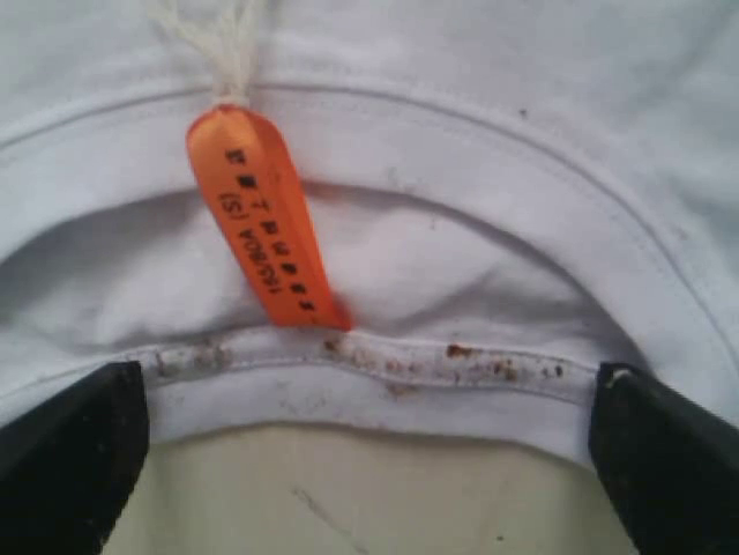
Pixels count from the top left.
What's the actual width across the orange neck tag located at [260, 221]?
16 mm
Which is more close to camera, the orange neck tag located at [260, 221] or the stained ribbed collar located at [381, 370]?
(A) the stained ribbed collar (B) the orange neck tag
B
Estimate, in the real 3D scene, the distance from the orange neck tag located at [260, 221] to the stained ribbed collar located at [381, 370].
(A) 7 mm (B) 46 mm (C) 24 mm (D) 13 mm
B
